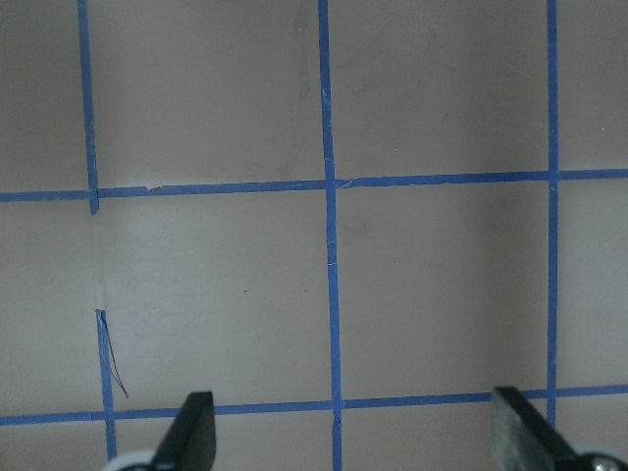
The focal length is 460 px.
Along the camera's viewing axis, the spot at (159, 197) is 0.47 m out.
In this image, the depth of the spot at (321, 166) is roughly 0.48 m.
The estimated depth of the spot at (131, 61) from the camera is 0.46 m.
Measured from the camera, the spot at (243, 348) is 0.49 m away.
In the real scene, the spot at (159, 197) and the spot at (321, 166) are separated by 0.17 m, point to point.
